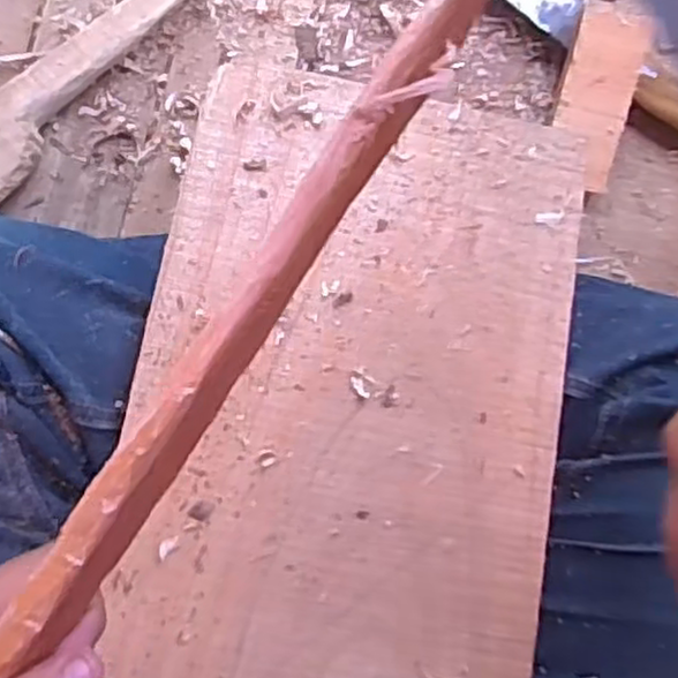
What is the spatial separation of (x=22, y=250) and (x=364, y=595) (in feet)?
0.731

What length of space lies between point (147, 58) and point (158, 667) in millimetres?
378

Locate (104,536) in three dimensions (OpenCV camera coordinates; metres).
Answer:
(-0.066, 0.055, 0.233)

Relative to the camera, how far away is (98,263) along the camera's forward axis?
41.0 centimetres

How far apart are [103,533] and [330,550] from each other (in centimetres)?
16.9

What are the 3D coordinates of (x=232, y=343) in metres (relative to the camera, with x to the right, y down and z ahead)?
(-0.030, 0.001, 0.225)

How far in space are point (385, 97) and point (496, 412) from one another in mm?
231

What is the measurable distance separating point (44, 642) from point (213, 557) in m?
0.130

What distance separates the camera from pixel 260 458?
37.9 centimetres

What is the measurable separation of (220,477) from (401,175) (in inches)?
6.66

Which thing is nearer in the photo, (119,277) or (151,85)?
(119,277)

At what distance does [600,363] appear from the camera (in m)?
0.416

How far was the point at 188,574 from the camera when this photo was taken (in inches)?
14.54

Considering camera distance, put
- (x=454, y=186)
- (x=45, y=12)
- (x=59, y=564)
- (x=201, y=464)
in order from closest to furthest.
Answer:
1. (x=59, y=564)
2. (x=201, y=464)
3. (x=454, y=186)
4. (x=45, y=12)

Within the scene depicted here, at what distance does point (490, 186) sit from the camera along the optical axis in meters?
0.416

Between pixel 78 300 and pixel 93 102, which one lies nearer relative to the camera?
pixel 78 300

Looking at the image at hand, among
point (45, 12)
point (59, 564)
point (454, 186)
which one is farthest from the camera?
point (45, 12)

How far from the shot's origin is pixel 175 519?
1.210 ft

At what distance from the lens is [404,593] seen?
15.26 inches

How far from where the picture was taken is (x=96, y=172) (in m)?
0.539

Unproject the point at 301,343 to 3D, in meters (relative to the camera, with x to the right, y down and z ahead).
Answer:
(-0.018, 0.001, 0.387)

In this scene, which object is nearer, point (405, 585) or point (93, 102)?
point (405, 585)

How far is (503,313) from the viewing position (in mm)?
414
